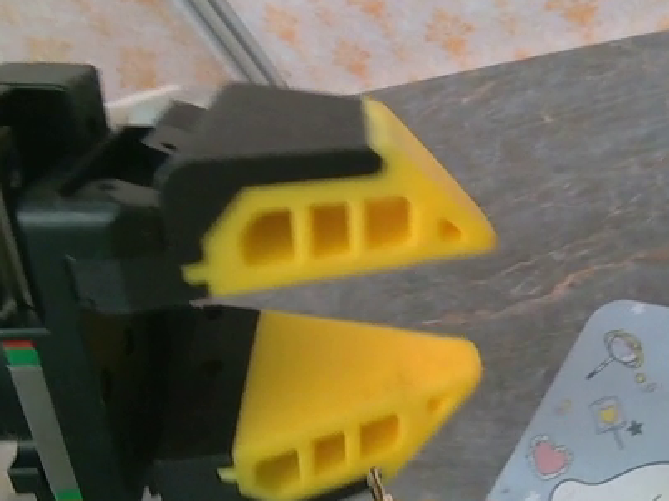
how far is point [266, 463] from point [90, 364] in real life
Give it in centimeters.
I'd say 4.4 centimeters.

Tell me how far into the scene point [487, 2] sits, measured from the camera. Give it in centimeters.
About 61.7 centimeters.

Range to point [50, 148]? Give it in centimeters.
It's roughly 12.4 centimeters from the lens.

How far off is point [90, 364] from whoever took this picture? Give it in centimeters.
About 11.5 centimeters.

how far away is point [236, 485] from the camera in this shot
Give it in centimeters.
Approximately 13.5 centimeters.

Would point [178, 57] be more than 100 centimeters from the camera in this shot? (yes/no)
No.

